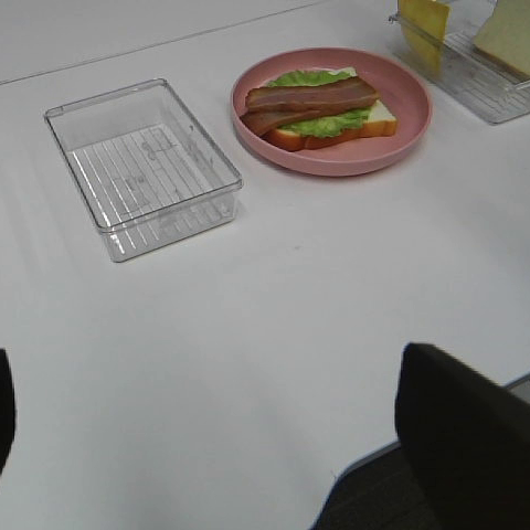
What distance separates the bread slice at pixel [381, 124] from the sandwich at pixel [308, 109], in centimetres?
That's roughly 7.6 cm.

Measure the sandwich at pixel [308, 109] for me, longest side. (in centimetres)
Approximately 15.1 cm.

